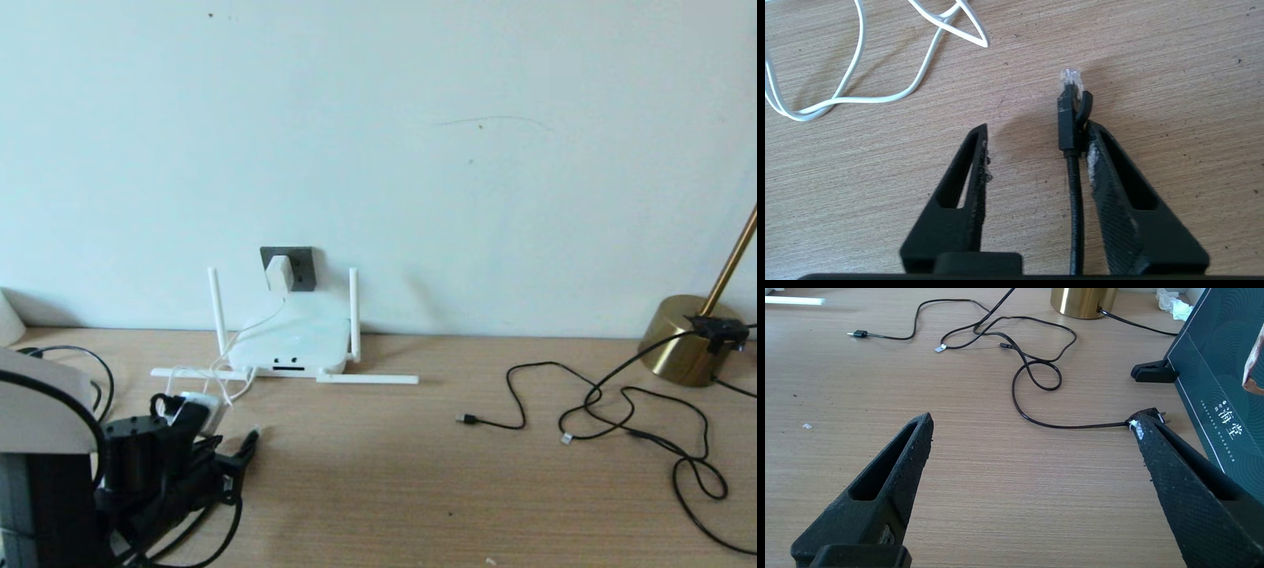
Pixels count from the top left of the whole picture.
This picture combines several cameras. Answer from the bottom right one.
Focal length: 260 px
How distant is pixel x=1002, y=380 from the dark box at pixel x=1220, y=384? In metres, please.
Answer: 0.272 metres
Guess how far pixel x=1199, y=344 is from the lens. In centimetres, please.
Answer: 35.1 centimetres
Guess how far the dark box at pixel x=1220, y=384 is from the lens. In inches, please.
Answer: 12.3 inches
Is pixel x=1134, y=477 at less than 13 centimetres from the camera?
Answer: no
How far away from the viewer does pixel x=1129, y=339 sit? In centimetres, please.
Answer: 45.7 centimetres
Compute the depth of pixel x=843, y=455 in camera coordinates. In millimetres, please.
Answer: 305 millimetres
